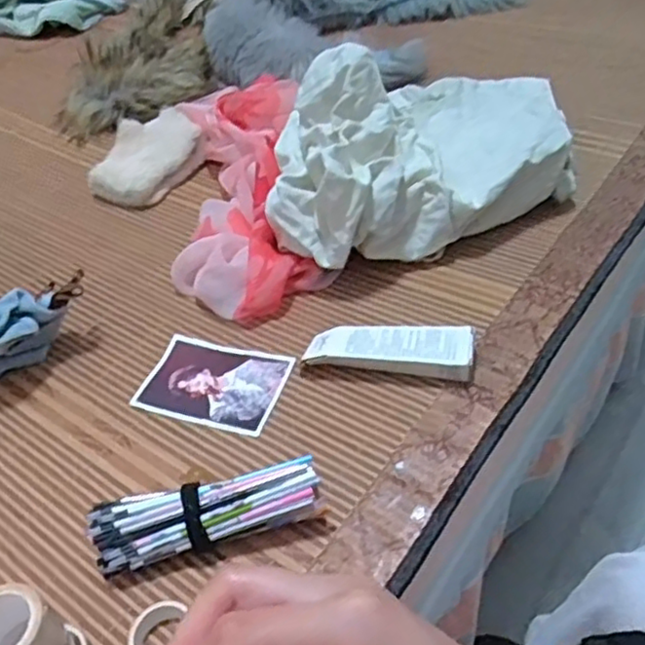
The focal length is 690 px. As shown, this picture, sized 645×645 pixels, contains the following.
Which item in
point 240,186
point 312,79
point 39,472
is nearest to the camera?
point 39,472

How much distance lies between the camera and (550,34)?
97.5cm

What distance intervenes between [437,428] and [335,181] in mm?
199

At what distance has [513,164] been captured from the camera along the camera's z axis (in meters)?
0.583

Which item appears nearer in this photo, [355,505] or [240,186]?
[355,505]

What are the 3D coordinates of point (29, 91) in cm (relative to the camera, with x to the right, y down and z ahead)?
(-40.0, -31.6, 94.0)

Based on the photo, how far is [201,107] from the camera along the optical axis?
2.523 ft

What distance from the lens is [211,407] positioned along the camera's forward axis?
50.2cm

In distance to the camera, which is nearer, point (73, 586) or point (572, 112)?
point (73, 586)

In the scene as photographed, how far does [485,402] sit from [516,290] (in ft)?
0.409

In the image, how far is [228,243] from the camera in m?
0.585

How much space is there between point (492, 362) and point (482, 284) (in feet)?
0.302

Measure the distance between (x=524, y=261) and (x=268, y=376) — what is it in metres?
0.239

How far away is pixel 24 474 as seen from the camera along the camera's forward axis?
1.574 feet

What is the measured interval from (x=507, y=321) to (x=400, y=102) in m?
0.271

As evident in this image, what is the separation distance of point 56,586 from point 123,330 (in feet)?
0.731

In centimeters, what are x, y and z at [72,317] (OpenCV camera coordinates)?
(-21.6, -0.5, 59.4)

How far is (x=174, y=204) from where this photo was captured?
714 mm

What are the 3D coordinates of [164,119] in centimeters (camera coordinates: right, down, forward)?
(-17.8, -22.8, 77.3)

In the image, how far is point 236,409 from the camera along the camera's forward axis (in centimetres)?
49.8

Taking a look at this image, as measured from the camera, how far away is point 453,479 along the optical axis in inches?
16.86

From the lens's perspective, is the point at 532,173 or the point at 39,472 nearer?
the point at 39,472

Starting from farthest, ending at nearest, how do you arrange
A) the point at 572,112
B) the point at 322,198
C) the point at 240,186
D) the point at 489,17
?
1. the point at 489,17
2. the point at 572,112
3. the point at 240,186
4. the point at 322,198
